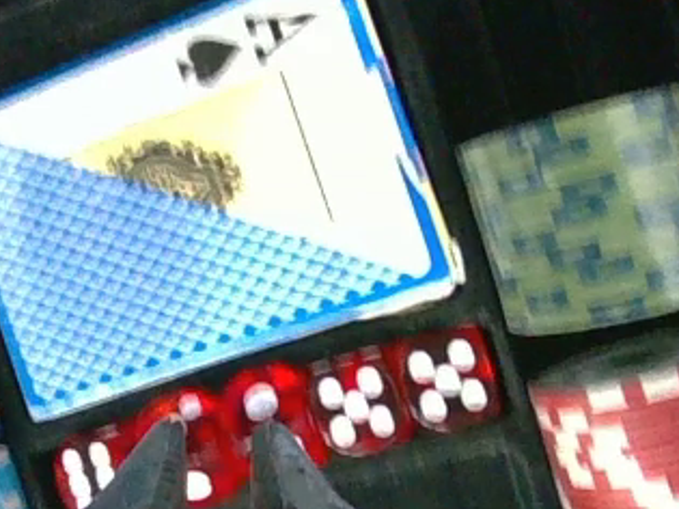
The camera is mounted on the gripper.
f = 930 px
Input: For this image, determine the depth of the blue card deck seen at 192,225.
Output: Its depth is about 18.0 cm.
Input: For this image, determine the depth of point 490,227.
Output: Its depth is about 16.8 cm.
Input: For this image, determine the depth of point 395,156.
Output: Its depth is about 17.6 cm.
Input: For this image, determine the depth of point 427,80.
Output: Its depth is about 17.7 cm.
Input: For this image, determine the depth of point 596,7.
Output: Its depth is about 17.8 cm.
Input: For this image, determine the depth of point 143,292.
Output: Its depth is about 18.1 cm.
